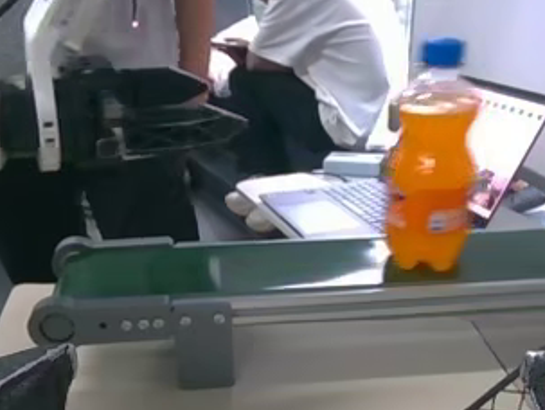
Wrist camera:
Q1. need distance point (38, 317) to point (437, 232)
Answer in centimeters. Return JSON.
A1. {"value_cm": 28.7}

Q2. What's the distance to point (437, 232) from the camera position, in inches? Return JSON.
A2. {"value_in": 20.5}

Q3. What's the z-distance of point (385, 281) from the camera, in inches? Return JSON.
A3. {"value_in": 20.4}

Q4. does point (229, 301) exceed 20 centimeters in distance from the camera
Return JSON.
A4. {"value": true}

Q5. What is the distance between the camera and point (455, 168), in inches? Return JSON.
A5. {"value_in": 19.7}

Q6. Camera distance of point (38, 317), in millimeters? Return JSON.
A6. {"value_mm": 455}

